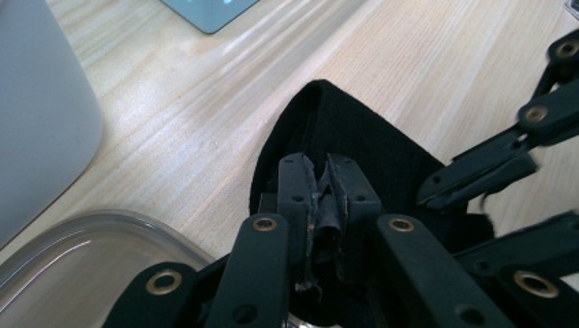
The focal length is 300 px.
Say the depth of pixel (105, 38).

Pixel (105, 38) sits about 14.4 cm away.

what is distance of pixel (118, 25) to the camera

14.8 cm.

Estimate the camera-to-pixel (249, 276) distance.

I'd estimate 5.3 cm.

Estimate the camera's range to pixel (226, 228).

Depth: 12.5 cm.

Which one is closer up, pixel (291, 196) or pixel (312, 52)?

I'd say pixel (291, 196).

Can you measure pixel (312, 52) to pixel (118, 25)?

Looks like 10.2 cm.

